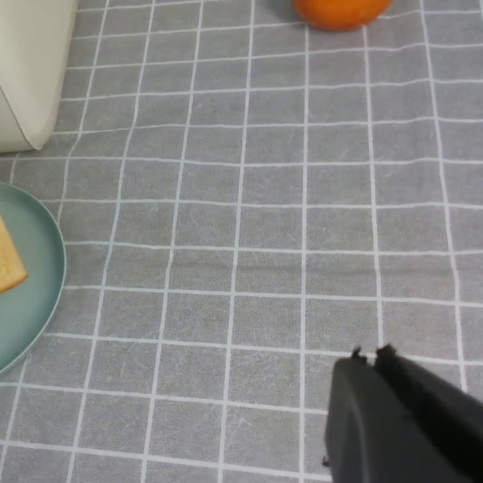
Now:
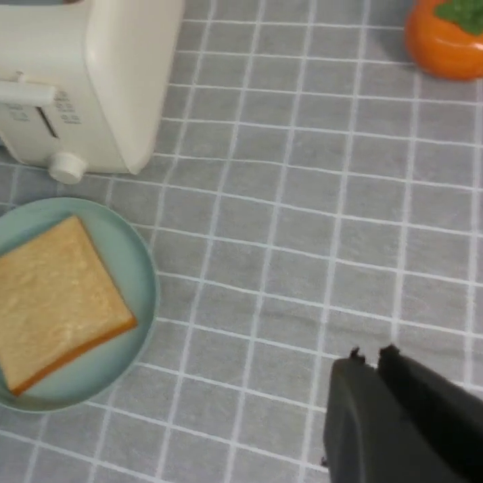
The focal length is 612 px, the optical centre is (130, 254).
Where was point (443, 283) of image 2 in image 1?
[350, 211]
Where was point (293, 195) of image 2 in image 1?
[197, 152]
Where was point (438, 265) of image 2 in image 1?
[344, 195]
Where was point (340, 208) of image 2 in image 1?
[243, 157]
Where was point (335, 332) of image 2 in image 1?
[247, 271]
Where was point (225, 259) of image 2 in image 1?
[134, 220]
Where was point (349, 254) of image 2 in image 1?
[254, 198]
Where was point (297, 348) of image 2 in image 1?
[211, 293]
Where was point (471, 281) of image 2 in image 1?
[373, 204]
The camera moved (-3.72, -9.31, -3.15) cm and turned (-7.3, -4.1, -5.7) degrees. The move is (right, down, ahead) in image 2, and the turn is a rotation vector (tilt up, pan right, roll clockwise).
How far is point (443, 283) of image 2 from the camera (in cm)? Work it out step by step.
In image 1: (350, 211)
Lens distortion: small
Corrected for the turn = (350, 211) rotated by (7.3, 4.1, 5.7) degrees = (412, 155)
Disparity in y = 155 − 283 = -128 px
Pixels from centre = 155 − 254 = -99 px
Depth = (focal length × move down − pixels from centre × move ahead) ÷ disparity = (612 × (-9.31) − (-99) × (-3.15)) ÷ (-128) = (-5697.72 − 311.85) ÷ (-128) = -6009.57 ÷ (-128) = 46.9 cm
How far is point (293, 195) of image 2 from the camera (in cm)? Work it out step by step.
In image 1: (197, 152)
Lens distortion: small
Corrected for the turn = (197, 152) rotated by (7.3, 4.1, 5.7) degrees = (259, 78)
Disparity in y = 78 − 195 = -117 px
Pixels from centre = 78 − 254 = -176 px
Depth = (focal length × move down − pixels from centre × move ahead) ÷ disparity = (612 × (-9.31) − (-176) × (-3.15)) ÷ (-117) = (-5697.72 − 554.4) ÷ (-117) = -6252.12 ÷ (-117) = 53.4 cm
